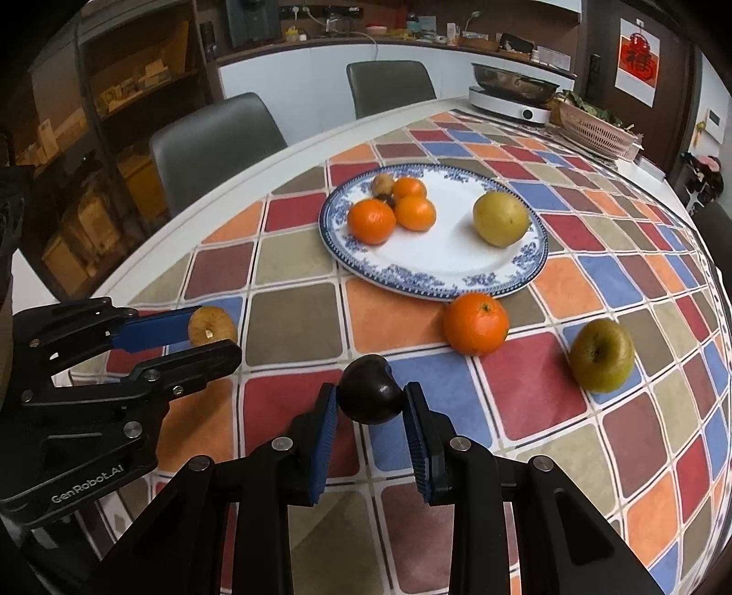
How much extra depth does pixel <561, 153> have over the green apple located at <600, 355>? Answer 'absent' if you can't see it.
11.4 inches.
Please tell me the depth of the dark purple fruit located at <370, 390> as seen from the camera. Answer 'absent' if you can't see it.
4.1 inches.
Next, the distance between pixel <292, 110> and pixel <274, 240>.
35.7 inches.
